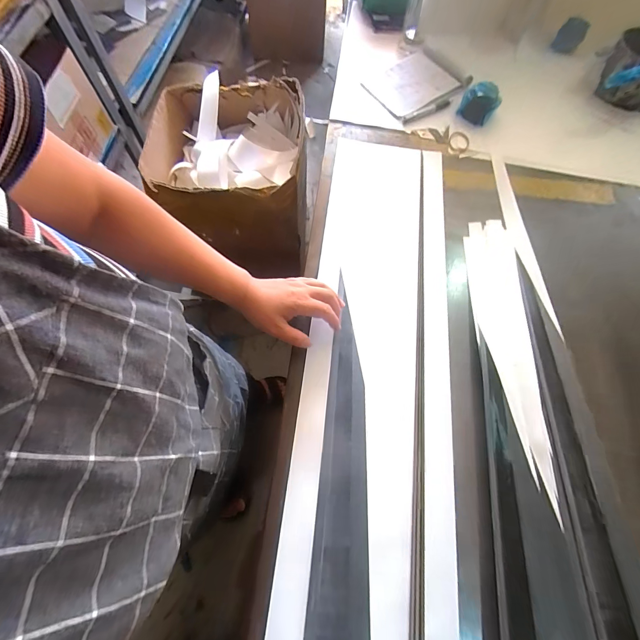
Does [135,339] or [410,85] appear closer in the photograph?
[135,339]

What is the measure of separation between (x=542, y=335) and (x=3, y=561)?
0.60 metres

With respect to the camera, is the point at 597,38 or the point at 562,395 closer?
the point at 562,395

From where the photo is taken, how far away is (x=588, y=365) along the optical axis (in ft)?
1.60

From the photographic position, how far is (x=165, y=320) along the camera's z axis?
22.3cm

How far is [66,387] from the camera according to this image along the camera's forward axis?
16.2 cm

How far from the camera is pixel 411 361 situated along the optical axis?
2.958 ft

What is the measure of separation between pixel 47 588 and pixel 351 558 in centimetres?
32.0

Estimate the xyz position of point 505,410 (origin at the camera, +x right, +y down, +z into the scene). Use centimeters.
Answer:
(25.1, 12.2, 44.5)

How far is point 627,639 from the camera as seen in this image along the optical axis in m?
0.36

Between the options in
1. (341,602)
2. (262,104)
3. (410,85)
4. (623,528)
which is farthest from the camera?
(262,104)

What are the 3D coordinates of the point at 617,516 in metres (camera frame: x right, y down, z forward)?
(0.368, 0.243, 0.408)

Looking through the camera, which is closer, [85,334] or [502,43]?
[85,334]

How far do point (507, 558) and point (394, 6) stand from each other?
1162 millimetres

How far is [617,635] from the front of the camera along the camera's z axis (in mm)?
366

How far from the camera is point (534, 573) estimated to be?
38.6cm

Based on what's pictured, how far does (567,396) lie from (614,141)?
1.921ft

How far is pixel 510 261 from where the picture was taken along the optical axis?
0.55 meters

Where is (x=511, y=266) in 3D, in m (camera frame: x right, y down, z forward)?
(0.318, -0.089, 0.548)

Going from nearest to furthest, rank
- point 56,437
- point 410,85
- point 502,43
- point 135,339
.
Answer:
point 56,437, point 135,339, point 410,85, point 502,43

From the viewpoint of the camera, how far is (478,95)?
2.156 feet

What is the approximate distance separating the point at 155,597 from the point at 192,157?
132.0 centimetres

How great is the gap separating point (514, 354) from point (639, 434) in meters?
0.20
